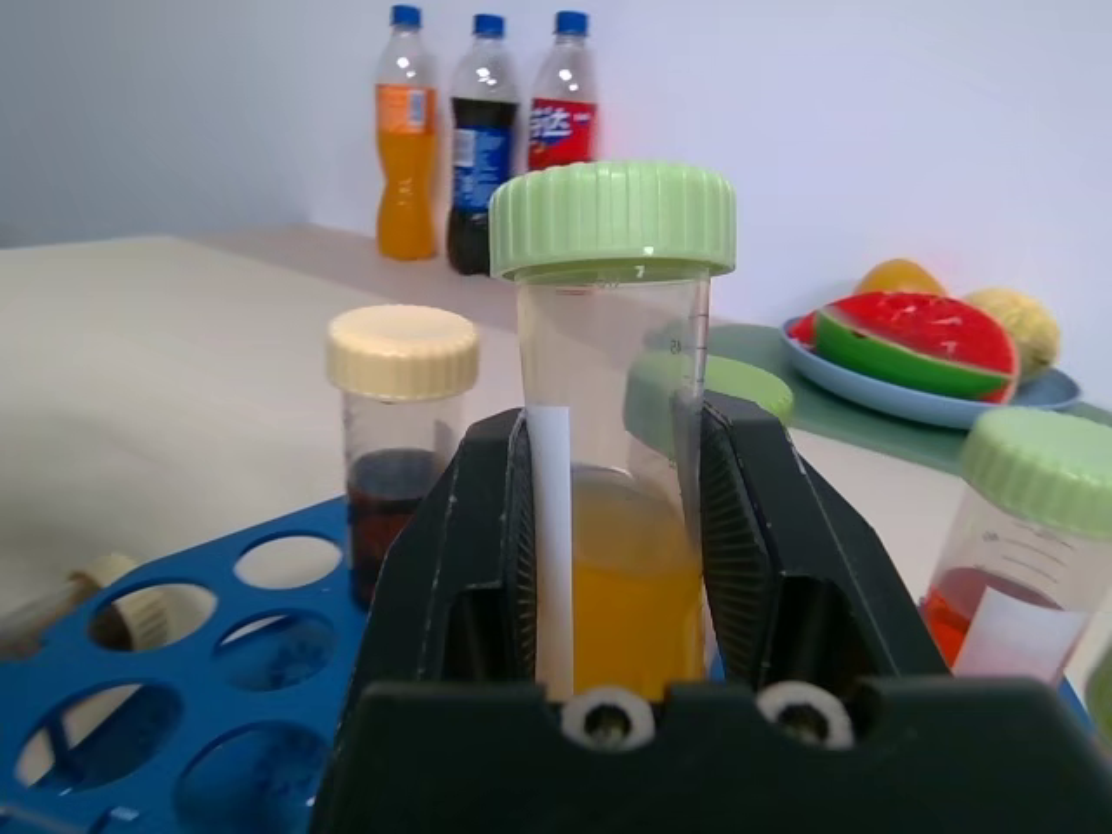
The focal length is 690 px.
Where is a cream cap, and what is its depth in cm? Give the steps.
Location: (391, 351)
Edge pixels: (327, 353), (476, 353)
Apparent span = 476 − 327 = 149 px
Physical span ≈ 3.1 cm
Depth = focal length × physical span ÷ apparent span = 690 × 3.1 ÷ 149 = 14.4 cm
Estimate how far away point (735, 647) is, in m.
0.074
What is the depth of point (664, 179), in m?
0.078
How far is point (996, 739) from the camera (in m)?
0.053
